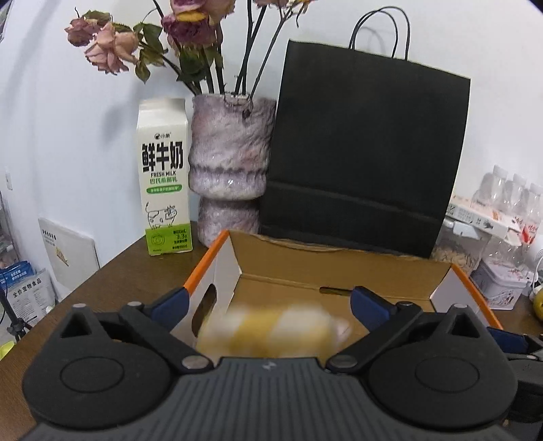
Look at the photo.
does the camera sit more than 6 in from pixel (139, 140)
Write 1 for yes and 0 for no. 1
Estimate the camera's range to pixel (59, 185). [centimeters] 60.6 cm.
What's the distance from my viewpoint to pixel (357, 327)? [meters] 0.271 m.
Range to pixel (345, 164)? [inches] 12.0 in.
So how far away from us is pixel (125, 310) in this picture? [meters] 0.084 m.
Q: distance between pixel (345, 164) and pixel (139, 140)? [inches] 10.6 in.
